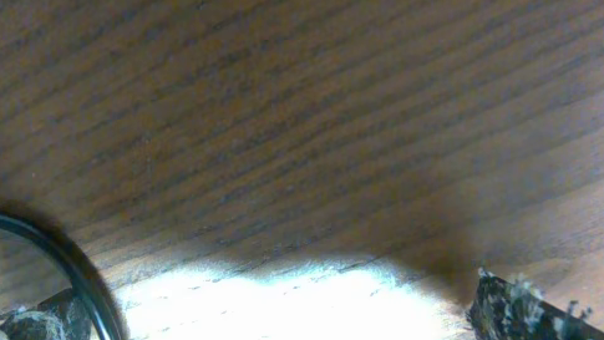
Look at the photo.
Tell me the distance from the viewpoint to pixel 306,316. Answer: 100 millimetres
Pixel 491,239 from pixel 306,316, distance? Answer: 48 millimetres
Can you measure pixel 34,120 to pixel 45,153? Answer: 7 millimetres
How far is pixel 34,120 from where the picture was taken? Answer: 78 millimetres
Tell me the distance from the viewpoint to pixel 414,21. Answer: 82 millimetres
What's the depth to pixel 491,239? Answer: 100 millimetres
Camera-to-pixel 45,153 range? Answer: 80 millimetres
